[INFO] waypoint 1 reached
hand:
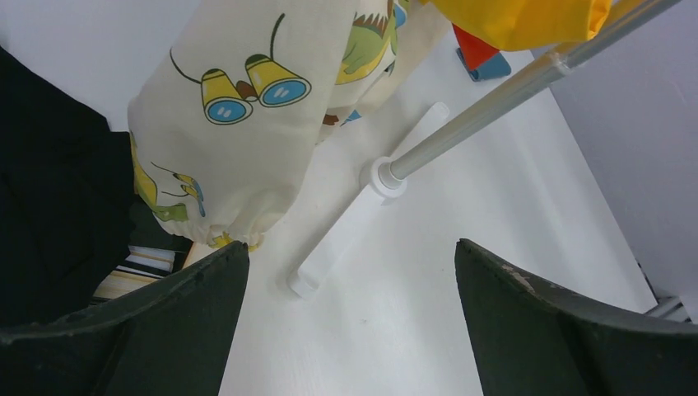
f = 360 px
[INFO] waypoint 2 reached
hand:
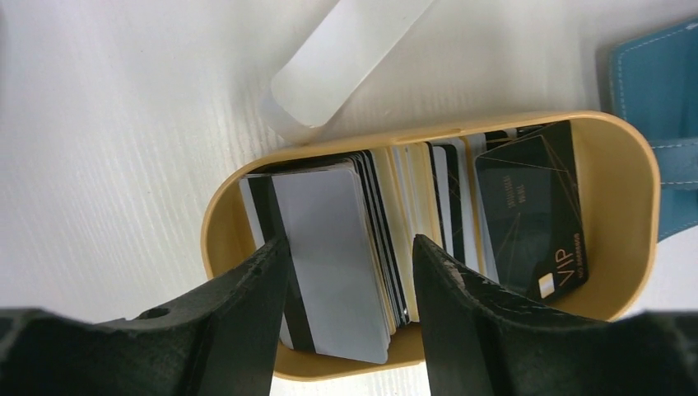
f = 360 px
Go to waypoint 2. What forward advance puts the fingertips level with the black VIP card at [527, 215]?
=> About 1.4cm.
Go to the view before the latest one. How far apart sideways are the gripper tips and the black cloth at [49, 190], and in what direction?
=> 21.7cm left, more or less.
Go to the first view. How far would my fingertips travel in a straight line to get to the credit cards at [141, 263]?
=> 20.8cm in a straight line.
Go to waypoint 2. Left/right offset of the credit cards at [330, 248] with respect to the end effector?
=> Something like 0.8cm left.
